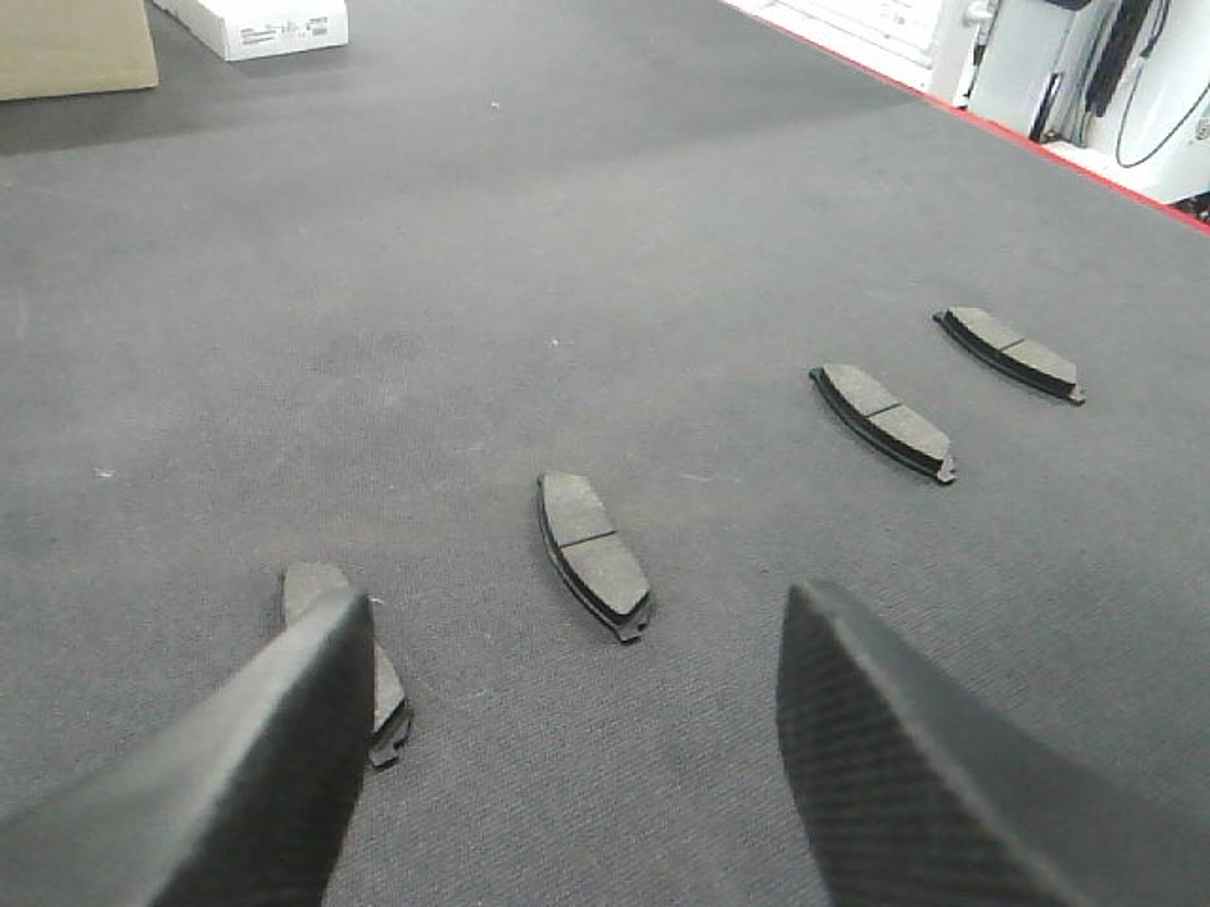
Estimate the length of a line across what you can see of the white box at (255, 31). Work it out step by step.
Actual size ≈ 16.0 cm
Opposite edges: (191, 31), (346, 31)
Size in the image = 346 − 191 = 155 px
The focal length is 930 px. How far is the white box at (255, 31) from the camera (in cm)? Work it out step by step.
Distance = focal length × actual size ÷ size in the image = 930 × 16.0 ÷ 155 = 96.0 cm
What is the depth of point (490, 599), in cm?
45.0
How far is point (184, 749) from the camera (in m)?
0.09
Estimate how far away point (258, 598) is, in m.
0.44
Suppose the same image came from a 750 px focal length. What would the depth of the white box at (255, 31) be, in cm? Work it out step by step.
Distance = focal length × actual size ÷ size in the image = 750 × 16.0 ÷ 155 = 77.4 cm
